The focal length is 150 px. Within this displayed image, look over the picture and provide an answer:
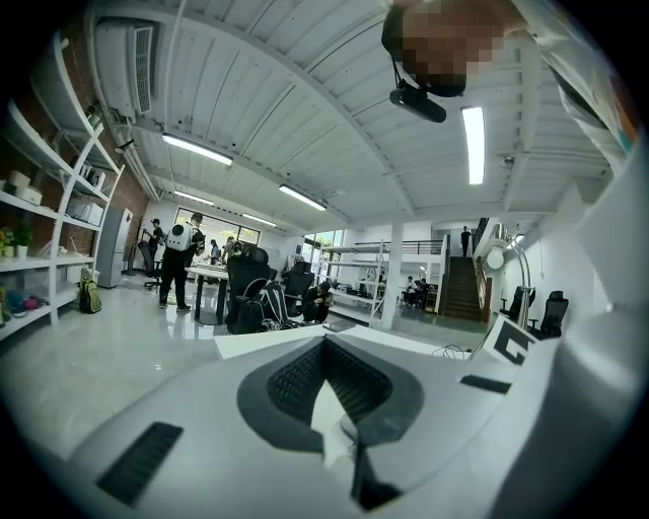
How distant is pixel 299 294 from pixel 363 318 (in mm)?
1915

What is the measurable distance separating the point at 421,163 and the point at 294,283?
2787mm

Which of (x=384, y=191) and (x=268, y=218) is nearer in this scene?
(x=384, y=191)

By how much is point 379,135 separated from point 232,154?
2.560 meters

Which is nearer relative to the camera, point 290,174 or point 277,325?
point 277,325

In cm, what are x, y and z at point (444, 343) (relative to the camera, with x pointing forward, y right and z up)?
(254.3, 255.7, -177.2)

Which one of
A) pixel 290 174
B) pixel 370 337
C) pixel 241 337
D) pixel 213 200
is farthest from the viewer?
pixel 213 200

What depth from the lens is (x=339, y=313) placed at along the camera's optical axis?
4.164 m

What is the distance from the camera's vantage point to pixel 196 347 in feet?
4.333

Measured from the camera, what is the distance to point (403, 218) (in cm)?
364.1

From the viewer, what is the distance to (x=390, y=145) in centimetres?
183.7

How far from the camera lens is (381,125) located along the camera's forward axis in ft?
5.053

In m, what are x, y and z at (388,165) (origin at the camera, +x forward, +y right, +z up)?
(2.204, 1.066, 1.570)

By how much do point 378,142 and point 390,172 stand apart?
0.546 meters

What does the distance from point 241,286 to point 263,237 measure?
4.373m

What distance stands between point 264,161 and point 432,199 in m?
3.624

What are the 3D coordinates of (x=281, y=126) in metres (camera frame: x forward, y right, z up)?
(1.749, -0.619, 1.930)

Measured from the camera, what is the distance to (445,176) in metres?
2.110

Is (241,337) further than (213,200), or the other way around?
(213,200)

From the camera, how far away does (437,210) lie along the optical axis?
10.134ft

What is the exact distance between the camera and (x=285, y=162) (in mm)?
2585

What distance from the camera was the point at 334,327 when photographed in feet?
1.928

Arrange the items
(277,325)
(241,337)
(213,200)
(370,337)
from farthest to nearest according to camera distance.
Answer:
(213,200) → (277,325) → (370,337) → (241,337)
